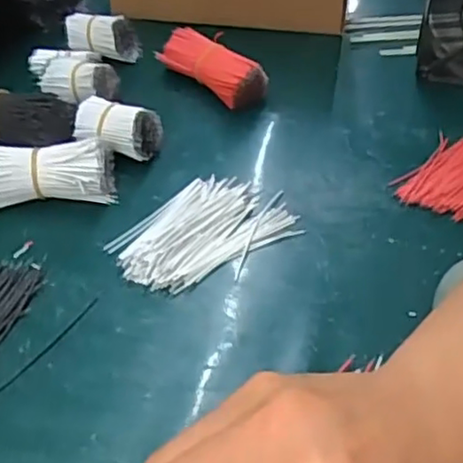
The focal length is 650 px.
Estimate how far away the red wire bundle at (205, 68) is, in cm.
50.3
